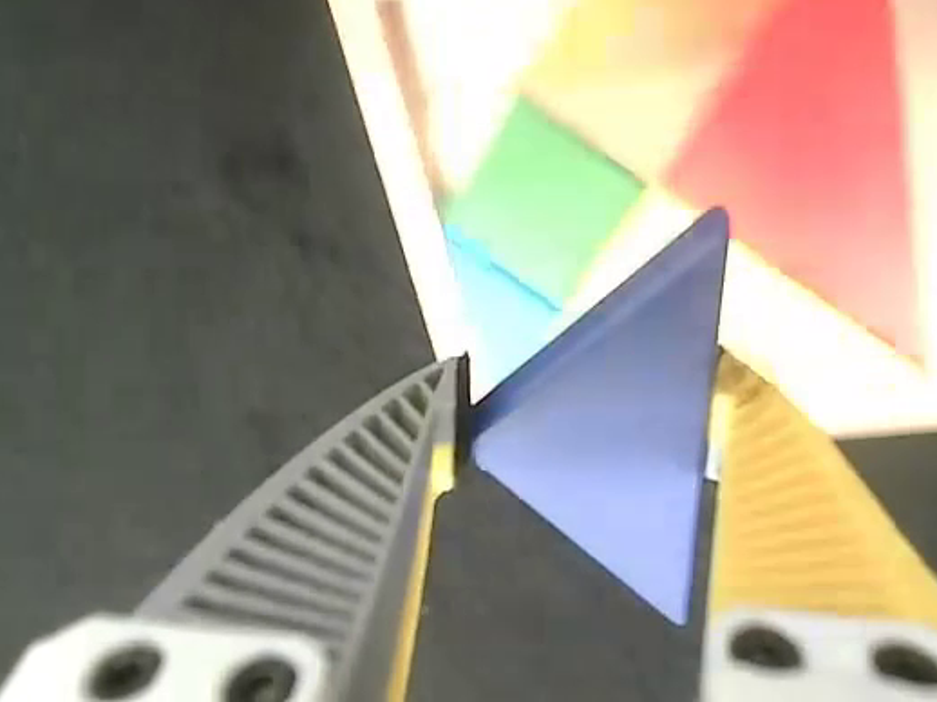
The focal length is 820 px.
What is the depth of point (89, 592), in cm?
27.5
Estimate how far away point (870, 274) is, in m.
0.17
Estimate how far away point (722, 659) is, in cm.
7.2
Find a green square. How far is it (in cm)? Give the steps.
Location: (545, 199)
Endpoints: (481, 161), (602, 245)
Size in the image = sqrt((602 - 481)**2 + (245 - 161)**2) = 147 px
Real size ~ 3.3 cm
Distance = focal length * real size / size in the image = 820 * 3.3 / 147 = 18.4 cm
